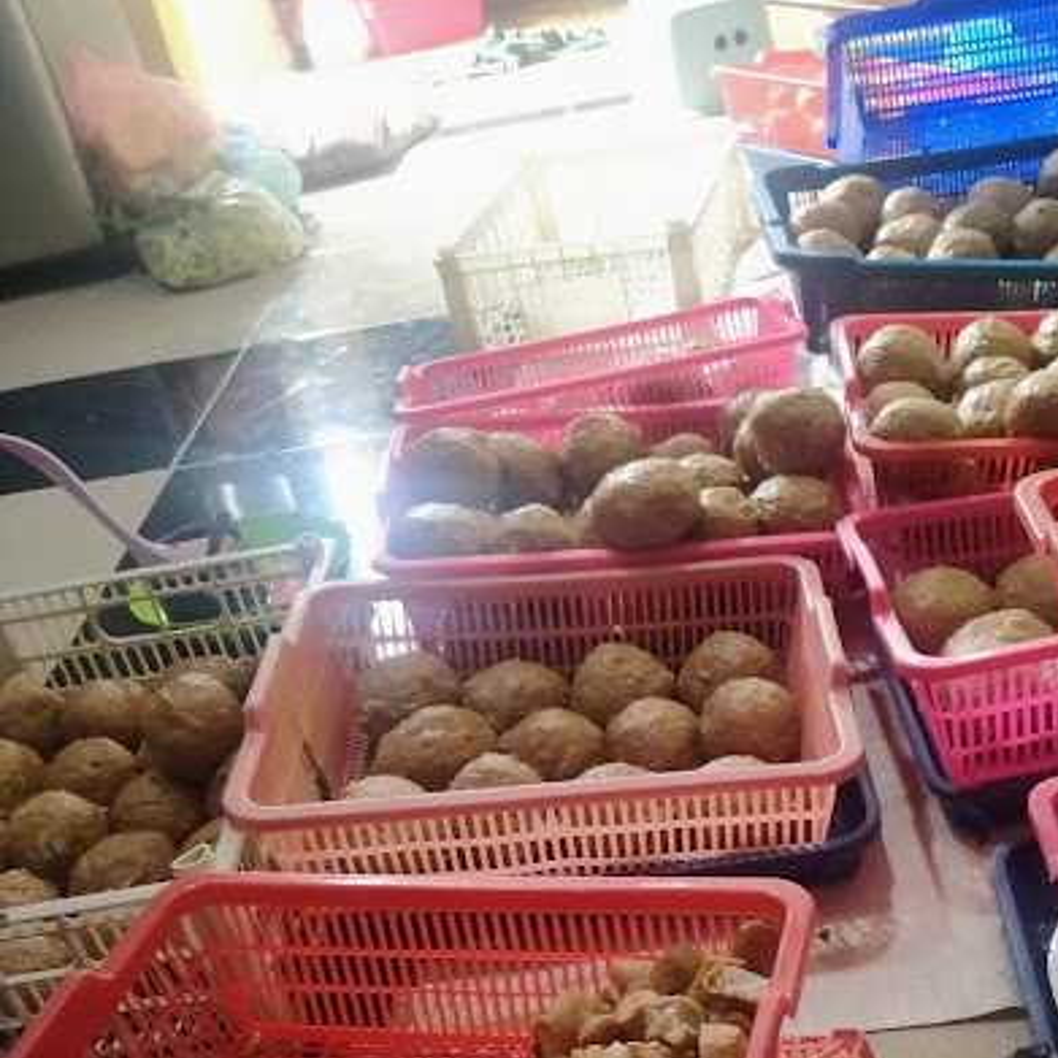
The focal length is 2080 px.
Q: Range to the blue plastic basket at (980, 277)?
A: 1.59 m
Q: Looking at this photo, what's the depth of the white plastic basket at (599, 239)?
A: 1.95 m
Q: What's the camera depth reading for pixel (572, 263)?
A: 1.77 m
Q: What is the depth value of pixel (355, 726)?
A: 1.39 m
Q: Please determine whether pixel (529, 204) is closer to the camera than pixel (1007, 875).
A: no
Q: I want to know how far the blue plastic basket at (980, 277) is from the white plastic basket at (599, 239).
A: 0.50 m
